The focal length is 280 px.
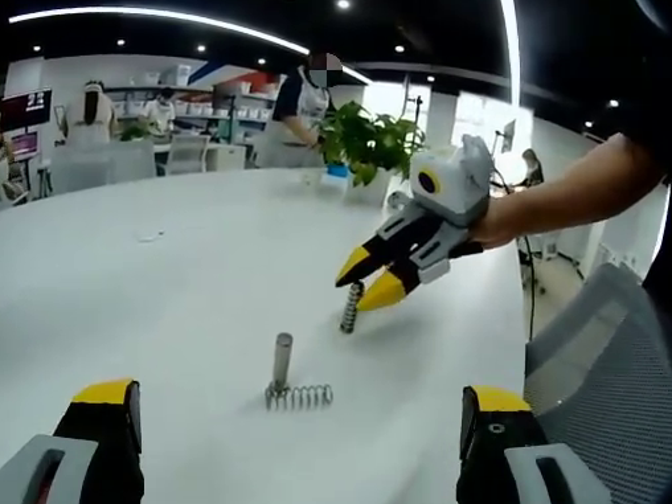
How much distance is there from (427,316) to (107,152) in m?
1.190

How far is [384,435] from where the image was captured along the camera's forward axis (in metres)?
0.175

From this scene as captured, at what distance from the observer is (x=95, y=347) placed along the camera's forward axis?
17.7cm

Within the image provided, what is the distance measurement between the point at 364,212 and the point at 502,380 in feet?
1.992

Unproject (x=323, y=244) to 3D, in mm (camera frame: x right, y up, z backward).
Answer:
(-23, 15, -512)

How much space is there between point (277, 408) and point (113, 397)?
0.138m

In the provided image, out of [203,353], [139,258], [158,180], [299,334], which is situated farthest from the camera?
[158,180]

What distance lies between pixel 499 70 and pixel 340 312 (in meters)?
5.390

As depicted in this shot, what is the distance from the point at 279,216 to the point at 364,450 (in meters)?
0.542

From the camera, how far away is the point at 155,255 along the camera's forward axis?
0.357m

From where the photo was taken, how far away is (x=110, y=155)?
0.784 meters

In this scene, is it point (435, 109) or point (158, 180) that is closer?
point (158, 180)

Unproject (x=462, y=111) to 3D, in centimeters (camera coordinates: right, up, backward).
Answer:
(250.9, 270.5, -455.4)

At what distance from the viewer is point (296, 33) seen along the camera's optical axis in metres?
3.898

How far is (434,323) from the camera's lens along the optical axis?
0.329 meters

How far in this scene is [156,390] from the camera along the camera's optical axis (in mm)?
165

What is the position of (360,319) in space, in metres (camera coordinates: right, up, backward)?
(0.029, -0.077, -0.313)

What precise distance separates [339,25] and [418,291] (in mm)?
4950

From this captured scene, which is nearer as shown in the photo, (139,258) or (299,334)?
(299,334)

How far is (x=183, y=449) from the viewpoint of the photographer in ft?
0.425

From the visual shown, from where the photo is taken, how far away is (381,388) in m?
0.221

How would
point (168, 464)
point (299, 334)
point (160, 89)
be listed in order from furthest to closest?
1. point (160, 89)
2. point (299, 334)
3. point (168, 464)
